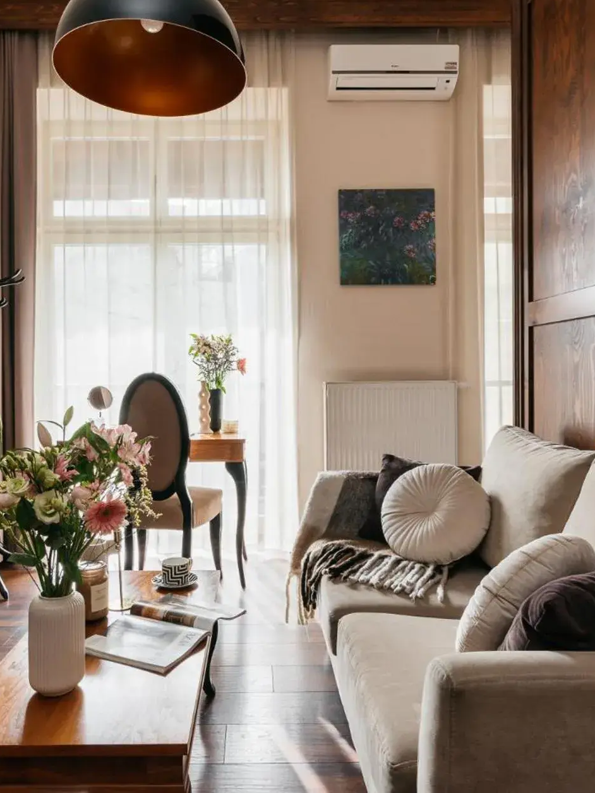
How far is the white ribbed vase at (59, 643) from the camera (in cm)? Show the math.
Endpoints: (57, 596), (56, 696)
Real size ≈ 19.8 cm
Size in pixels = √((57 − 56)² + (696 − 596)²) = 100 px
Focal length ≈ 690 px
Depth = focal length × real size / size in pixels = 690 × 19.8 / 100 = 136.6 cm
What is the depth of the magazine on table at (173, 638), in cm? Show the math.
Endpoints: (85, 652), (243, 611)
Real size ≈ 39.9 cm
Size in pixels = √((243 − 85)² + (652 − 611)²) = 163 px
Depth = focal length × real size / size in pixels = 690 × 39.9 / 163 = 168.9 cm
